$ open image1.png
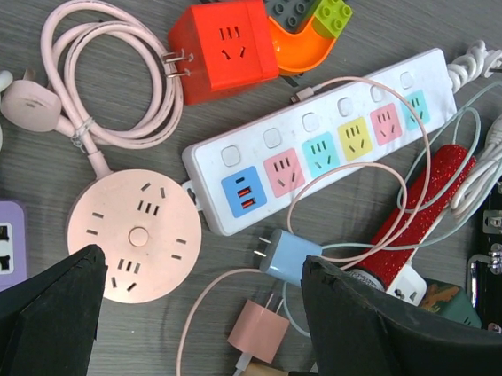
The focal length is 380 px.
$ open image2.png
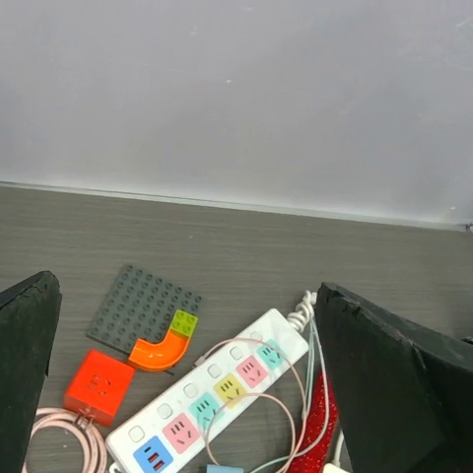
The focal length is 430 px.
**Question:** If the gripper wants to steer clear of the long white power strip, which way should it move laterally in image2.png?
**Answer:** Right.

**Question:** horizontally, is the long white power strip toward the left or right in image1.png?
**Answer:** Right.

